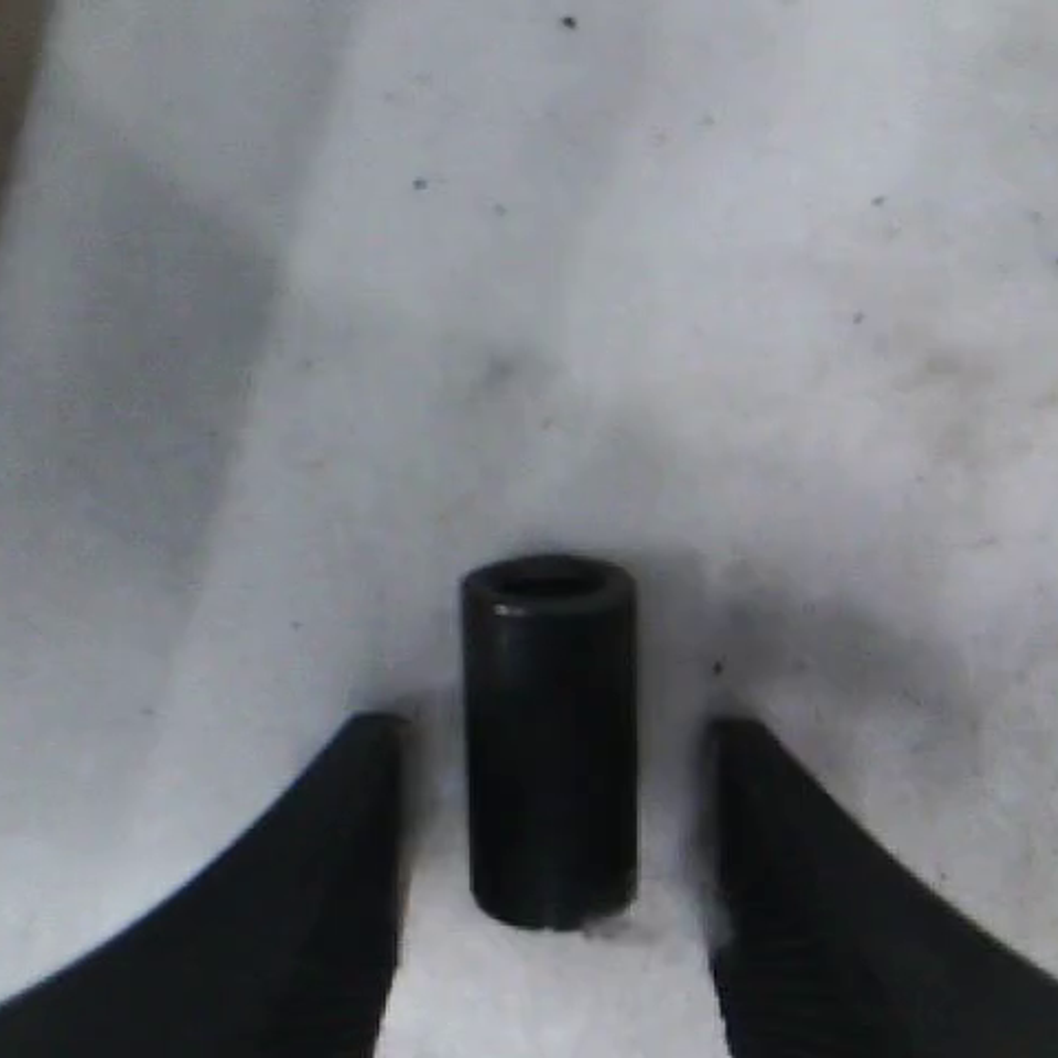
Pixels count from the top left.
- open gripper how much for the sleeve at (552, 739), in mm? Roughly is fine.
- 18 millimetres
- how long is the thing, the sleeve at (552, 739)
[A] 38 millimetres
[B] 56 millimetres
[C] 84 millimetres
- A
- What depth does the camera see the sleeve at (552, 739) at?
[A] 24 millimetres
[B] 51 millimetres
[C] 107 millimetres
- C
